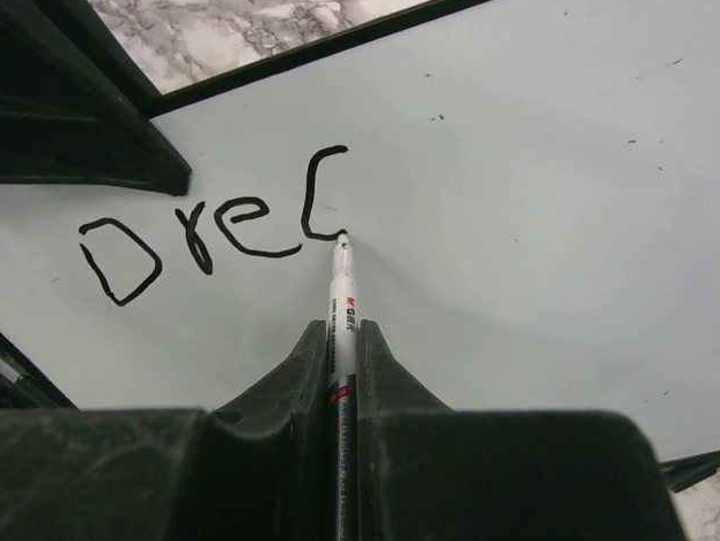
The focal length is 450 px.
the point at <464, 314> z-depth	21.2cm.
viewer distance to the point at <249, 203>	17.9cm.
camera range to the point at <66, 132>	14.6cm.
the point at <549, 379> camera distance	24.0cm.
